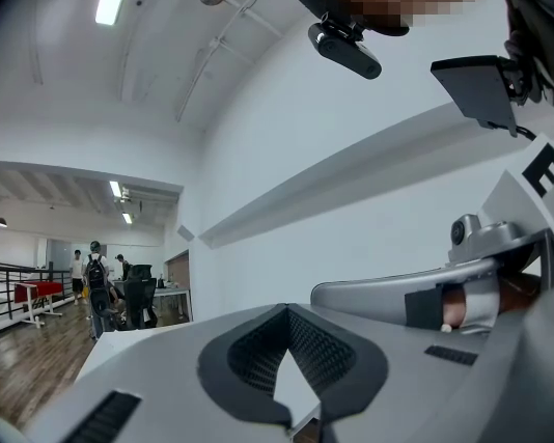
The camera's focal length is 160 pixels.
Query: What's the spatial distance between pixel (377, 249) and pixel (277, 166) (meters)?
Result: 0.602 meters
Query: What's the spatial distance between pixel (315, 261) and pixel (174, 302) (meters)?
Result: 5.083 meters
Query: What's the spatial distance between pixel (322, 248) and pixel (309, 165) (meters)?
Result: 0.388 meters
